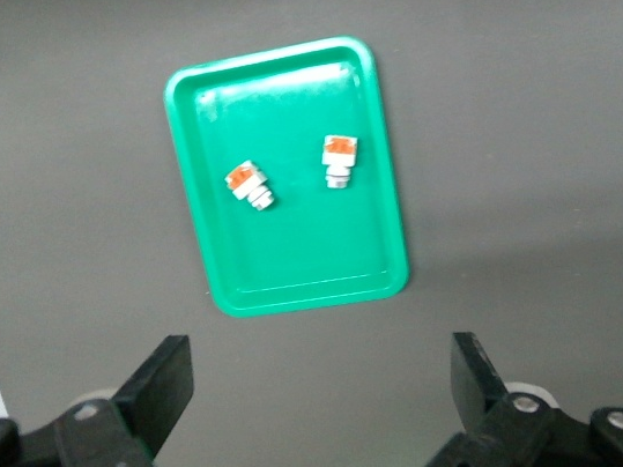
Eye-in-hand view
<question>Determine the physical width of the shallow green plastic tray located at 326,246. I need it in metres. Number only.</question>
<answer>0.264</answer>
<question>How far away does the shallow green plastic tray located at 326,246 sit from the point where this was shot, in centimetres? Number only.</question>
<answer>60.5</answer>
